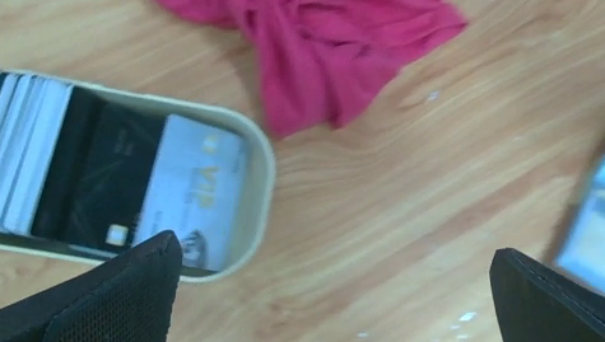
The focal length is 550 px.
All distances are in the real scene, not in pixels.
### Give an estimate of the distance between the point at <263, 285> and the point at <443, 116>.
Around 16.9 centimeters

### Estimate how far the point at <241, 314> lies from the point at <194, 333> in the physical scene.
Around 3.1 centimeters

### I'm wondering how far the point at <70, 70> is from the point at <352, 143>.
Around 19.2 centimeters

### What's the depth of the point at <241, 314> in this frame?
Around 34.9 centimeters

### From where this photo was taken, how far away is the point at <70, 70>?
Around 37.2 centimeters

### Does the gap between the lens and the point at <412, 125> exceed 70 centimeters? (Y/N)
N

